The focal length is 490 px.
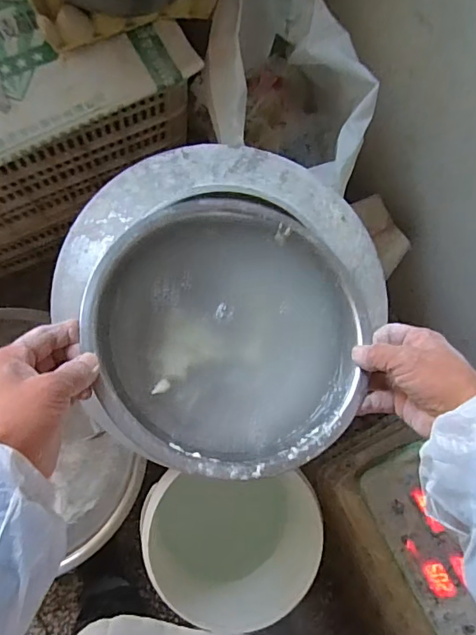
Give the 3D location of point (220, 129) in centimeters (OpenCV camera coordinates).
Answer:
(-2.6, -28.2, 75.4)

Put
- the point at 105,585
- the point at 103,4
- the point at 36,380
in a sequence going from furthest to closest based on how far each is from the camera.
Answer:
the point at 105,585
the point at 103,4
the point at 36,380

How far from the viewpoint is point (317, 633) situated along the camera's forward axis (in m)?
1.192

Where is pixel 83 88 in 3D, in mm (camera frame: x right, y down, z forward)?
(-223, -328, 716)

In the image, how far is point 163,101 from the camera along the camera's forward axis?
2.585 feet

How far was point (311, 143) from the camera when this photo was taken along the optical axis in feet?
3.207

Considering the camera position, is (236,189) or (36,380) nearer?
(36,380)

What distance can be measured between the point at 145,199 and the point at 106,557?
38.15 inches

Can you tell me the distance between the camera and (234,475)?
37.2 centimetres

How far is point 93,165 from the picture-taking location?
2.870 ft

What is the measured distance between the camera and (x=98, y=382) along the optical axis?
1.237ft

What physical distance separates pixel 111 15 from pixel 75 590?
1.187m

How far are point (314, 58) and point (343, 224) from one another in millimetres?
356

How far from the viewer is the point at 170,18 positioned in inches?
29.42

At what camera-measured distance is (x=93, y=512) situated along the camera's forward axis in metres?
1.164

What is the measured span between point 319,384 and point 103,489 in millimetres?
910

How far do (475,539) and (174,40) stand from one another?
2.443ft

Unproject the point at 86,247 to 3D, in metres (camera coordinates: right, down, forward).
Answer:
(-0.163, -0.075, 0.528)

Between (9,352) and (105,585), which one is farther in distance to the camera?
(105,585)

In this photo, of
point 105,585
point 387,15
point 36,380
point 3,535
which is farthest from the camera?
point 105,585

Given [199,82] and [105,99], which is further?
[199,82]

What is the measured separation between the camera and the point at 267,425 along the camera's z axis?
44.8 centimetres

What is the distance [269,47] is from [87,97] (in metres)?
0.318
